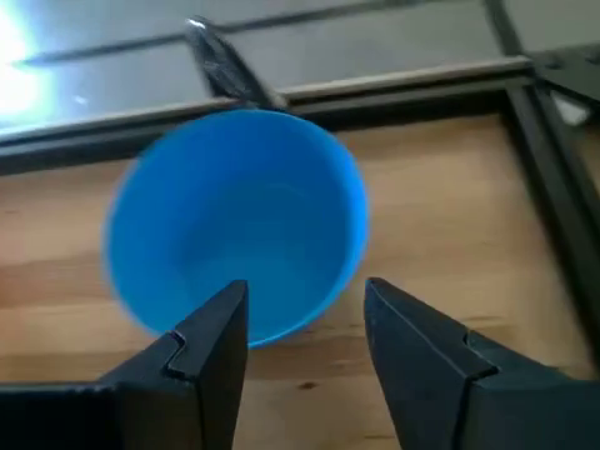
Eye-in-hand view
Range to the point at x=501, y=336, in cm? Roughly is fine.
Answer:
19 centimetres
How far are the point at x=346, y=311 and the point at x=568, y=236 from each other, in cm? Roughly is fine.
Answer:
10 centimetres
Estimate the true distance between the point at x=539, y=240 and the point at x=71, y=136. Use cm. Roughly is fine.
Answer:
27 centimetres
